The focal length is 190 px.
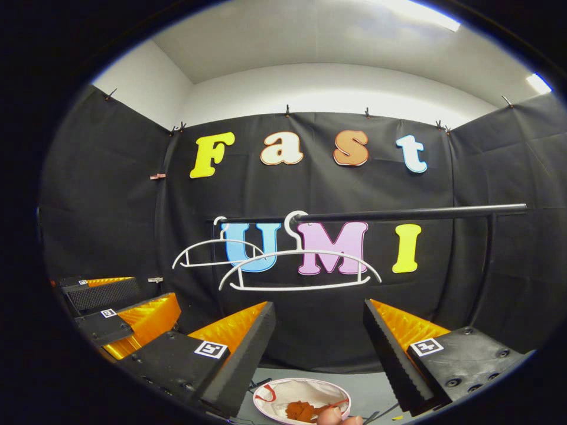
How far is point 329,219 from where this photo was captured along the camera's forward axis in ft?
1.12

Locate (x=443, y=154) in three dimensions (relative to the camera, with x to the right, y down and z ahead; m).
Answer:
(1.070, -0.473, 0.891)

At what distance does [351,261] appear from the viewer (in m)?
0.81

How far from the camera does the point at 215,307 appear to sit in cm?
91.2

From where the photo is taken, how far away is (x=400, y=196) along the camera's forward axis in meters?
0.88

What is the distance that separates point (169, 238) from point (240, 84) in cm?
142.1

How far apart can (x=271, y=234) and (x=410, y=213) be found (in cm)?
71.3

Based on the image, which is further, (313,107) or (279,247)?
(313,107)

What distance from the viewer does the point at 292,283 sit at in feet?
2.75

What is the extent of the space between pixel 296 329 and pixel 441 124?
76.66 inches

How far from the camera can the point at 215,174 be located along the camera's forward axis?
3.227ft

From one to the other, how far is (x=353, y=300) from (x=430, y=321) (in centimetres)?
63.1

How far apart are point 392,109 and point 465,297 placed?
1544 mm

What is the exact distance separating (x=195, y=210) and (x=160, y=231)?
29.6 centimetres

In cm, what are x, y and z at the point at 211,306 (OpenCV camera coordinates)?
(-44.6, 60.1, 91.3)

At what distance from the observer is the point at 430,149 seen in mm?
906

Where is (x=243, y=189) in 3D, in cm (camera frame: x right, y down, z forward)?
(-20.6, -13.1, 94.9)

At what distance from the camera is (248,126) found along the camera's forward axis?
1.02 meters

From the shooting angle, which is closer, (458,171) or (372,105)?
(458,171)

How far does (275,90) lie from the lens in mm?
1171
